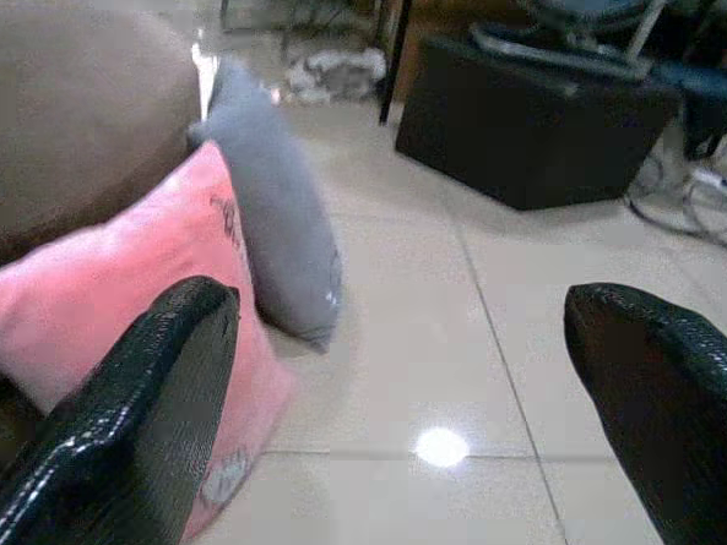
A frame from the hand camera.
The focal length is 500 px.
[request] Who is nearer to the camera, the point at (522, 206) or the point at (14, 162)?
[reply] the point at (14, 162)
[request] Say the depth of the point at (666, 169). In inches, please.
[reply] 44 inches
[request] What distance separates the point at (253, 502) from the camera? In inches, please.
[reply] 21 inches
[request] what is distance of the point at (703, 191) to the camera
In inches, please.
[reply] 46 inches
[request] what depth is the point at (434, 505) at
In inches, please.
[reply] 22 inches
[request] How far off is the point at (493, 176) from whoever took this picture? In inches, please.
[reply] 38 inches
